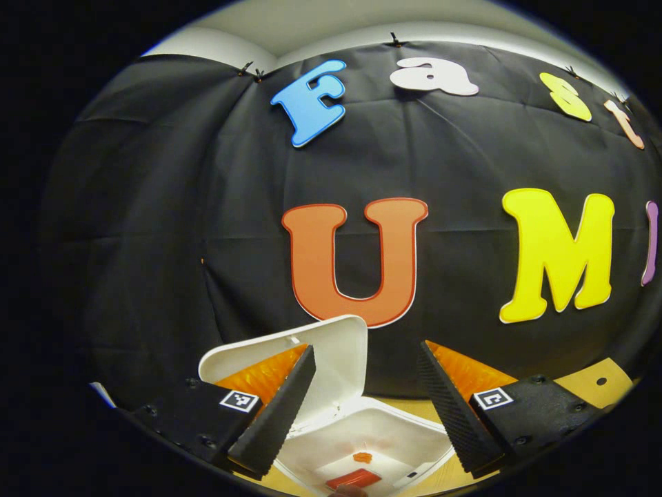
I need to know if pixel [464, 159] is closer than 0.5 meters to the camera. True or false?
true
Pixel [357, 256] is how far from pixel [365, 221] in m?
0.077 meters
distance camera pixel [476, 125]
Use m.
0.311 meters
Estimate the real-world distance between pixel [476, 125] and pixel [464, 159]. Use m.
0.109 meters
